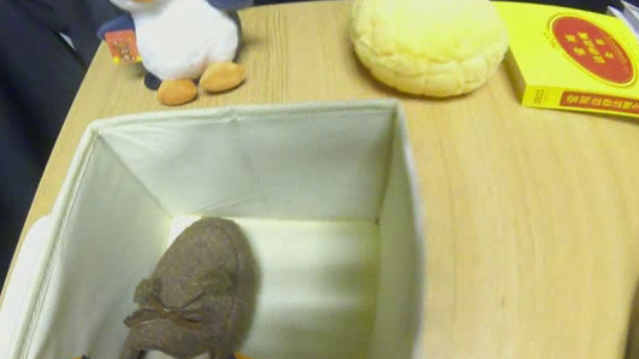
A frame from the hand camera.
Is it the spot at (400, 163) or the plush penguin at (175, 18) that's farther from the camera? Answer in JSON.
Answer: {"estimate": "plush penguin at (175, 18)"}
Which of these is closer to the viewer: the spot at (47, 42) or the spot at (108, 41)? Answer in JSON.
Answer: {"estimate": "spot at (108, 41)"}
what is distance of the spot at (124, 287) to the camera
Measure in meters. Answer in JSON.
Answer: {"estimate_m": 0.245}
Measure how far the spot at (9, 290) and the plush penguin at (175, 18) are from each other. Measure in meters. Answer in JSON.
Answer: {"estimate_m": 0.395}
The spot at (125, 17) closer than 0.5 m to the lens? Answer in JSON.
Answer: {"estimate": true}
